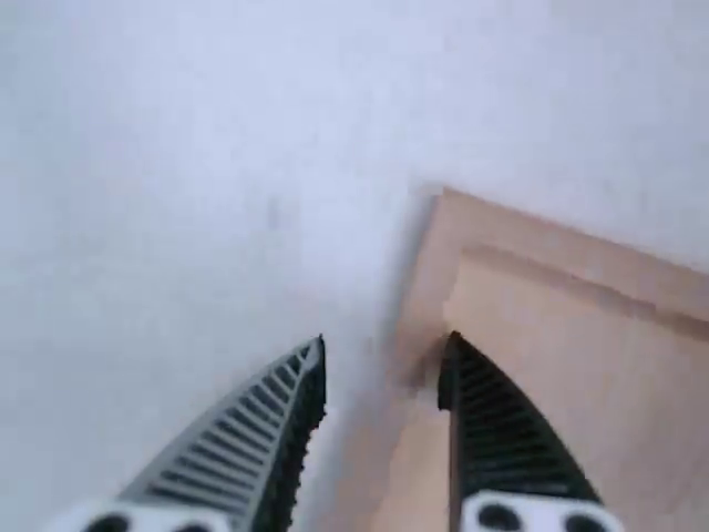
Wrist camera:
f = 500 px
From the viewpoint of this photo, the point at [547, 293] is 12 cm away.
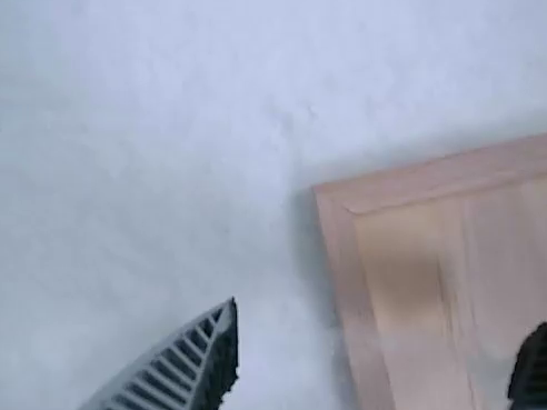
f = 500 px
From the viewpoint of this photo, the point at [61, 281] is 14 cm away.
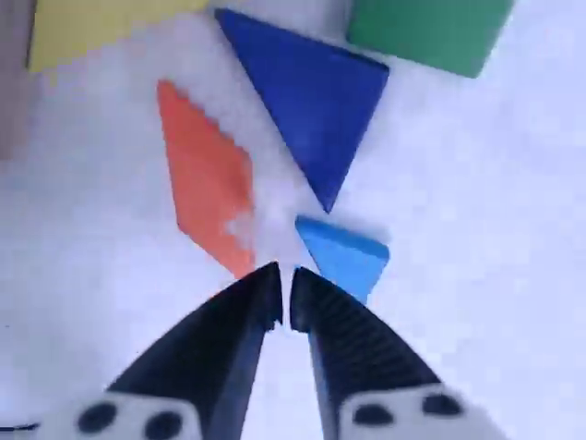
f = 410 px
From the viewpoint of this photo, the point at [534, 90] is 11 cm away.
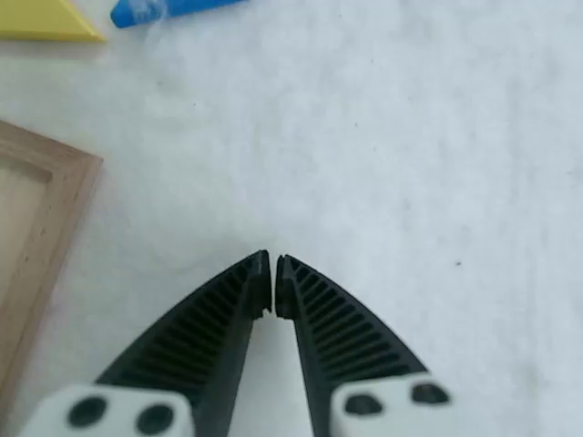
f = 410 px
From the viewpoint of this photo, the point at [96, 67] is 14 cm away.
